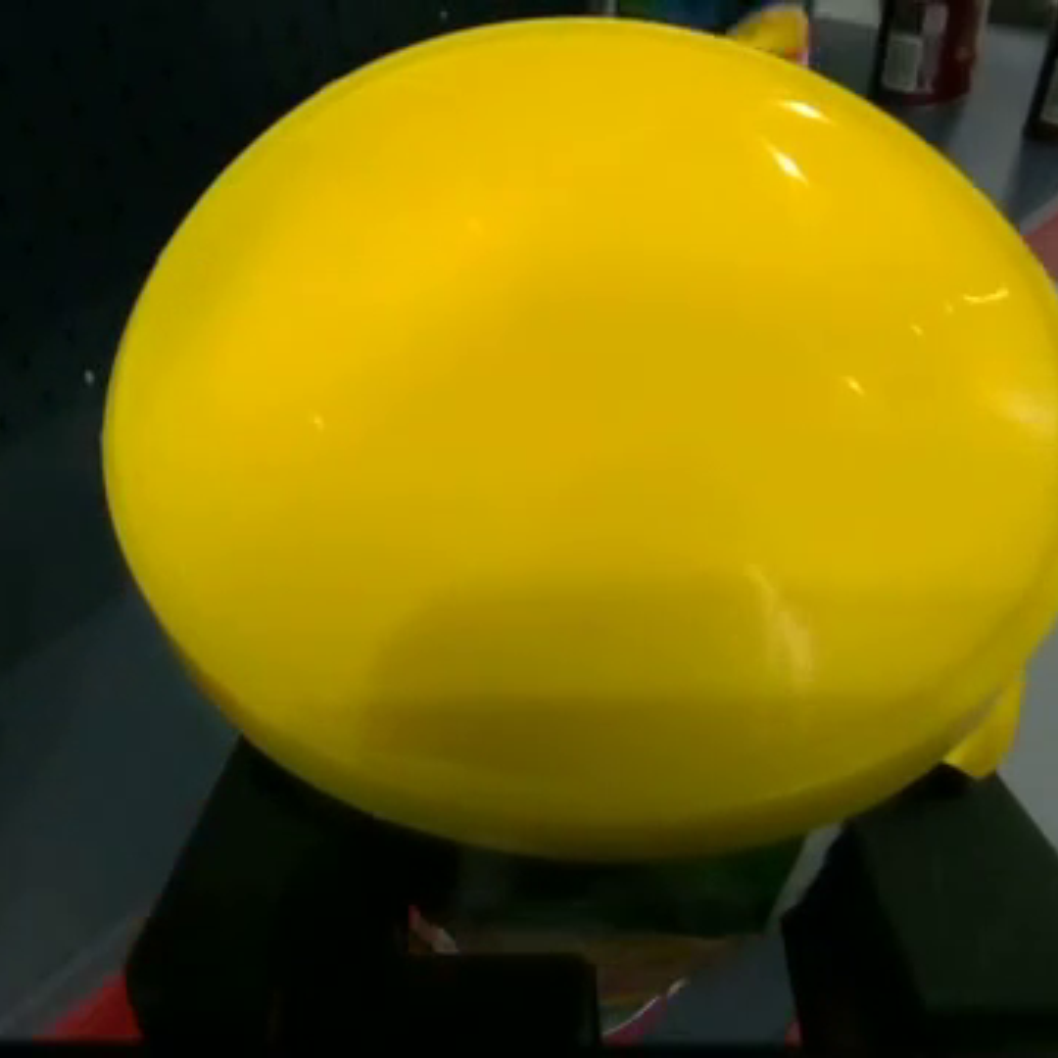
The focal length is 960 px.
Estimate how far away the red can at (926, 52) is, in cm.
58.6
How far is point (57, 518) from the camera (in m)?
0.451
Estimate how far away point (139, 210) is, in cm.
50.0
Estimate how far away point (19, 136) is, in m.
0.449
